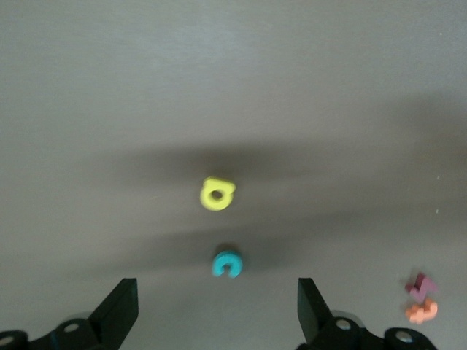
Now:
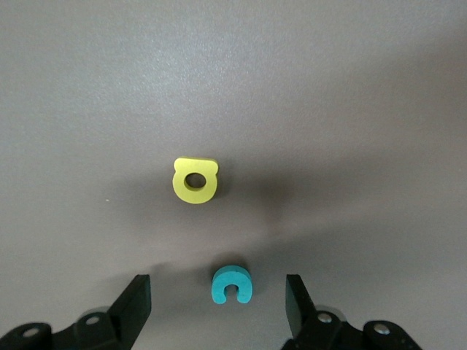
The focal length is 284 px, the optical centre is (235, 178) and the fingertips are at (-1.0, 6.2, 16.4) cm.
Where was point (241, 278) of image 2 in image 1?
[234, 260]
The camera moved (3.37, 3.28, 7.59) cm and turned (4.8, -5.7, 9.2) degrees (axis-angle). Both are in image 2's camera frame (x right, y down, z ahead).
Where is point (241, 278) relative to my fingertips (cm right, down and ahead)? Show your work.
In image 1: (234, 260)
Lens distortion: small
With the camera's turn undone = (234, 260) rotated by (-4.8, 5.7, -9.2) degrees = (278, 284)
Parallax in x = 278 - 241 = 37 px
Pixels from centre = 278 - 235 = 43 px
Depth = (focal length * move right - pixels from centre * move ahead) / parallax = (284 * 3.37 - 43 * 7.59) / 37 = (957.08 - 326.37) / 37 = 630.71 / 37 = 17.0 cm
Right of the camera = (x - centre x) * depth / focal length = (241 - 235) * 17.0 / 284 = 0.4 cm
Down from the camera = (y - centre y) * depth / focal length = (278 - 178) * 17.0 / 284 = 6.0 cm
Offset = (right, down, depth) - fingertips = (0.4, 6.0, 17.0) - (-1.0, 6.2, 16.4) = (1.4, -0.2, 0.6) cm
Is that point where the fingertips would close? maybe
